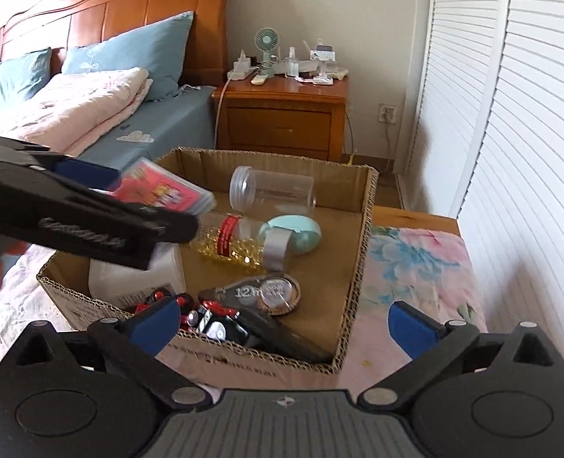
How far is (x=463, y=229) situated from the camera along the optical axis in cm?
65.7

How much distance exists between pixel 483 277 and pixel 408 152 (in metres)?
1.00

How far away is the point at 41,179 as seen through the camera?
0.11 meters

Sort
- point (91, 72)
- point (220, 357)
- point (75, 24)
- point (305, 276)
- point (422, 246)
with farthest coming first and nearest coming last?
point (75, 24)
point (91, 72)
point (422, 246)
point (305, 276)
point (220, 357)

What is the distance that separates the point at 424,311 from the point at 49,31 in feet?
6.64

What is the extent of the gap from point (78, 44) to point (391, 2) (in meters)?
1.46

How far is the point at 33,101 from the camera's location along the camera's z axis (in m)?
0.87

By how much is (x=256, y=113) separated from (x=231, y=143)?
163 millimetres

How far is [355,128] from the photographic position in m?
1.43

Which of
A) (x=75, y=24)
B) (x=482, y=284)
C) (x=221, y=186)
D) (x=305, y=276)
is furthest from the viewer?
(x=75, y=24)

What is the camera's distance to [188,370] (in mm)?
212

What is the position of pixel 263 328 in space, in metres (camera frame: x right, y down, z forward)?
(-0.012, 0.065, 0.206)

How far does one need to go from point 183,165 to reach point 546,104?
0.53 meters

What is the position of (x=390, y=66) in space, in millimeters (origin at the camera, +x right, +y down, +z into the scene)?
(468, -702, 1221)

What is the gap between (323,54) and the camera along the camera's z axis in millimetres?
1043

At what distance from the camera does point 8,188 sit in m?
0.08

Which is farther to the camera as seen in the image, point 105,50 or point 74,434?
point 105,50

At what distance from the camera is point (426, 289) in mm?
295

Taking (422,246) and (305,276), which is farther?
(422,246)

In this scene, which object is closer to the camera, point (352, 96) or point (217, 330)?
point (217, 330)

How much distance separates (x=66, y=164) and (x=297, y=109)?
0.95 metres

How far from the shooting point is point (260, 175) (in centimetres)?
35.0

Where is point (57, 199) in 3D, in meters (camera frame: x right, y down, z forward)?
(-0.080, -0.010, 0.096)
